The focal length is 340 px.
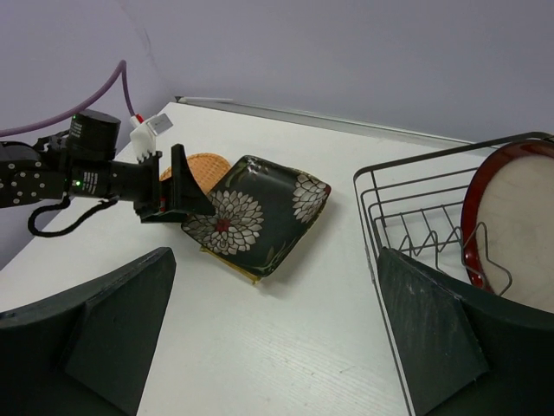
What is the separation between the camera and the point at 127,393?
104 mm

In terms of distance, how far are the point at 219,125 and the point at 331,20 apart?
35.6 centimetres

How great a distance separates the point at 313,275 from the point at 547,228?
0.930ft

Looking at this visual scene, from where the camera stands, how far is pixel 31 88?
69.7cm

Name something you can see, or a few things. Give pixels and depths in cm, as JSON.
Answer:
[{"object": "yellow plate", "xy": [230, 262], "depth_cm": 50.9}]

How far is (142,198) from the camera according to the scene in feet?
1.519

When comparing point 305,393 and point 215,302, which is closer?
point 305,393

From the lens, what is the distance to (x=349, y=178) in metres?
0.599

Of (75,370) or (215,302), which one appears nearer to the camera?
(75,370)

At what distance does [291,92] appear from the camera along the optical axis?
73.5 centimetres

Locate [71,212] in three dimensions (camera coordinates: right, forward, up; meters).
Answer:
(-0.453, 0.756, -0.014)

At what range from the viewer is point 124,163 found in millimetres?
443

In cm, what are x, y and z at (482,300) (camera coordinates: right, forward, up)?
(5.2, 8.4, -2.3)

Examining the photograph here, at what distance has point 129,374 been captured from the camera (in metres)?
0.105

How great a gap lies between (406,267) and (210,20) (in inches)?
28.53

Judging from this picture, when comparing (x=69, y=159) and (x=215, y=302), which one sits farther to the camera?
(x=215, y=302)

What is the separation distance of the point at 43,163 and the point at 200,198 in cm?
20.8

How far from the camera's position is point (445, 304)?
0.287 feet
